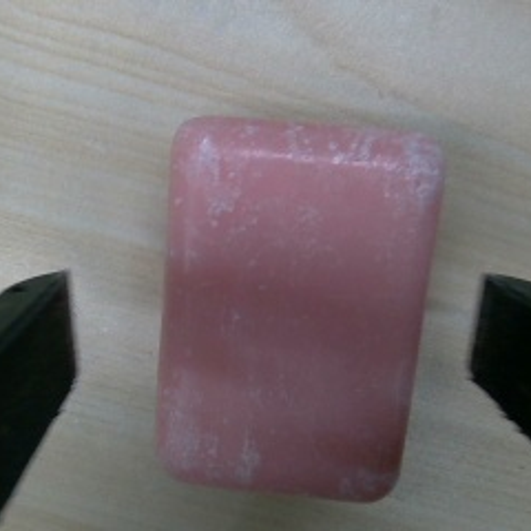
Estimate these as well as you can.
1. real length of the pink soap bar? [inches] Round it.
3 inches
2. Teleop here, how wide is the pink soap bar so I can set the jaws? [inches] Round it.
2 inches
